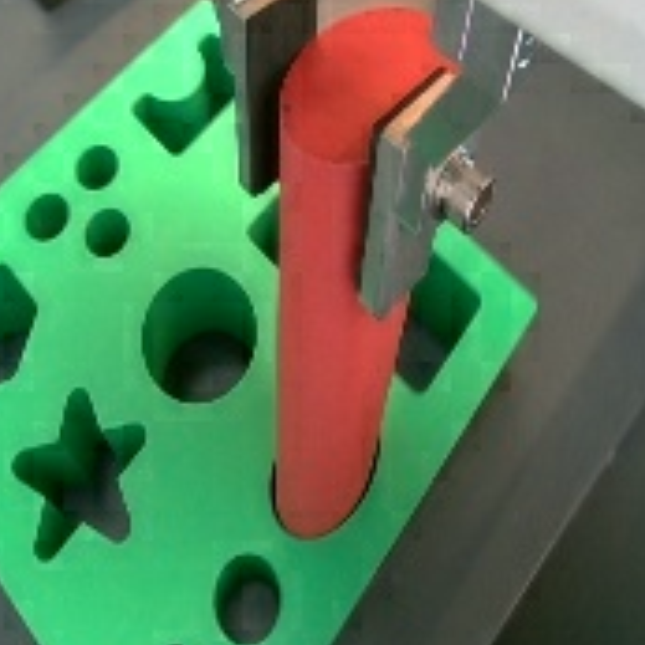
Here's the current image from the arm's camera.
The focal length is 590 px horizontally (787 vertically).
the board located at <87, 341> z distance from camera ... 0.26 m
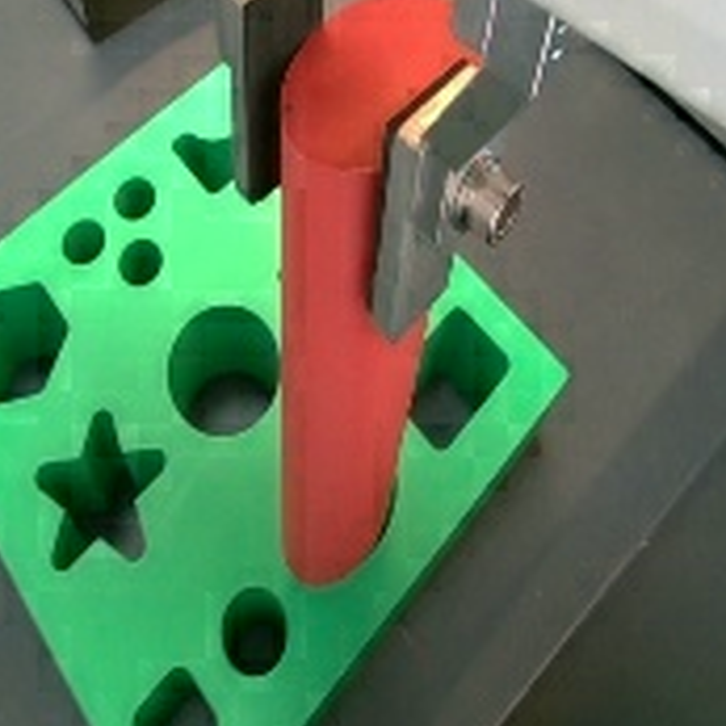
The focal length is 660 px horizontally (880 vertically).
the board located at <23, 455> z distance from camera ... 0.27 m
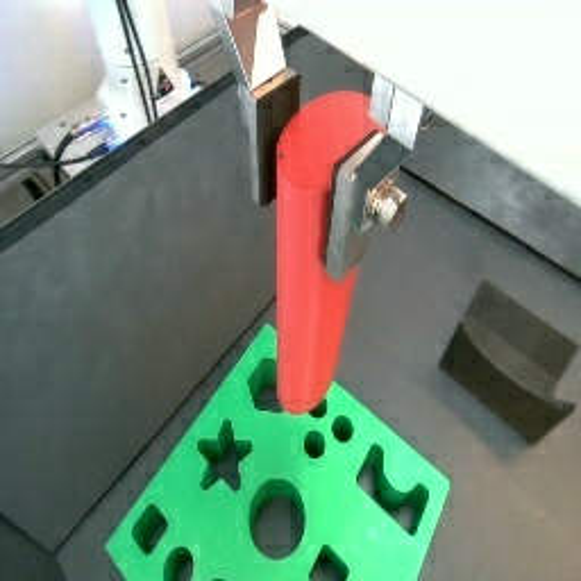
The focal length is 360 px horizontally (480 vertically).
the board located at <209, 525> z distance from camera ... 0.32 m
